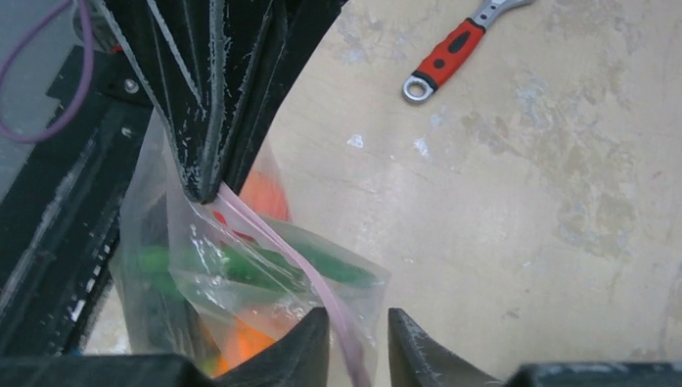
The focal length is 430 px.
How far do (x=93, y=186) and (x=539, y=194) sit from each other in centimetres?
45.2

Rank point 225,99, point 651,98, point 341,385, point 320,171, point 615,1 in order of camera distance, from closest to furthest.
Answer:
point 225,99, point 341,385, point 320,171, point 651,98, point 615,1

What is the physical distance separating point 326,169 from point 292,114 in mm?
74

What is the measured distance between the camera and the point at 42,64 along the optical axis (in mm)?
467

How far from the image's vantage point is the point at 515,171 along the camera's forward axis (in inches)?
17.64

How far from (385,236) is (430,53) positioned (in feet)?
0.755

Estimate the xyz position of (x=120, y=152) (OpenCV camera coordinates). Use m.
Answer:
(-0.220, -0.041, 0.438)

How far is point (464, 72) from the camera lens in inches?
19.32

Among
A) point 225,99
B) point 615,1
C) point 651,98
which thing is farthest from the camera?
point 615,1

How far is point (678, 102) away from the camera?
48.9 centimetres

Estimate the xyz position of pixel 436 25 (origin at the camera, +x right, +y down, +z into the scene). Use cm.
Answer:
(11.6, -20.2, 51.4)

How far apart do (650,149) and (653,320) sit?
0.638 feet

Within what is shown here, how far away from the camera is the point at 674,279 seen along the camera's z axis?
41.1cm

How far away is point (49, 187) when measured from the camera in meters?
0.420

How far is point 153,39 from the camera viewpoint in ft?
0.442

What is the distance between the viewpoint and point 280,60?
123 millimetres

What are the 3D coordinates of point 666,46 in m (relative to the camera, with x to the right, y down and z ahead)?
(0.414, -0.187, 0.518)

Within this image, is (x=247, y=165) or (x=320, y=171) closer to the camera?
(x=247, y=165)

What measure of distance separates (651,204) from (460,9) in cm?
31.7

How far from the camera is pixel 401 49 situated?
19.69 inches

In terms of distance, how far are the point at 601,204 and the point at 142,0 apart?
46.2 centimetres

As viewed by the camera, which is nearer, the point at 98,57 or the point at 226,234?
the point at 226,234
